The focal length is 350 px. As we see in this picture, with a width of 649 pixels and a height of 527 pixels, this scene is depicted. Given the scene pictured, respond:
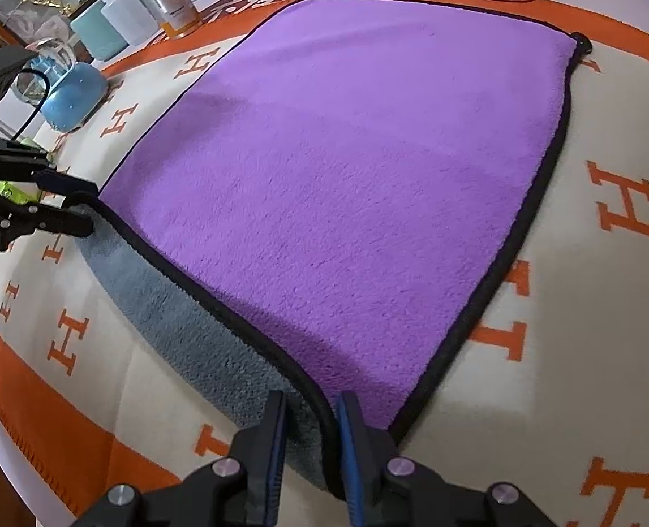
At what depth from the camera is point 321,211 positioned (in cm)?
17.3

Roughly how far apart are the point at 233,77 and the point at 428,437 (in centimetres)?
29.0

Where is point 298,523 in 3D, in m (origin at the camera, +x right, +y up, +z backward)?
(-0.010, -0.110, -0.117)

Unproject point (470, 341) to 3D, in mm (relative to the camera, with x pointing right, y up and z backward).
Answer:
(60, -31, -130)

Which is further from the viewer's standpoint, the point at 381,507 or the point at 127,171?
the point at 127,171

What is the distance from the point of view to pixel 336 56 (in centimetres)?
22.7

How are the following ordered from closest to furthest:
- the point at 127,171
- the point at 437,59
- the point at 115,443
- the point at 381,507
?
the point at 381,507 < the point at 115,443 < the point at 437,59 < the point at 127,171

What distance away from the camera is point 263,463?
2.91 inches

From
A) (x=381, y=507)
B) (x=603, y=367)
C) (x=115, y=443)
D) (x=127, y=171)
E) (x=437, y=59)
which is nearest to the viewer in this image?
(x=381, y=507)

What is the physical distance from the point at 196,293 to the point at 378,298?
90 millimetres

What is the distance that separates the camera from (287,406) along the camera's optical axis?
107mm

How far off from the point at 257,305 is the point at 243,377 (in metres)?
0.040

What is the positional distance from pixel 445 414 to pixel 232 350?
92 mm

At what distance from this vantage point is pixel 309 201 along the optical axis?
0.583 feet

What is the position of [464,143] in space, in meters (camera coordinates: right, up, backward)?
(0.074, 0.065, -0.166)

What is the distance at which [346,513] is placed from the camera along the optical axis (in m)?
0.115

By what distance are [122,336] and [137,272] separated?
1.65 inches

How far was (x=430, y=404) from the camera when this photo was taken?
0.410 feet

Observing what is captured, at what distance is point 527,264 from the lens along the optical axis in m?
0.136

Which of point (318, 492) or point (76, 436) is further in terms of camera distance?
point (76, 436)

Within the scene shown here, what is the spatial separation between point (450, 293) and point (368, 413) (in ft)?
0.195

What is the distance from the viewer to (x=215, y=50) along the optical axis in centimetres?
31.0

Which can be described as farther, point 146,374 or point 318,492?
point 146,374
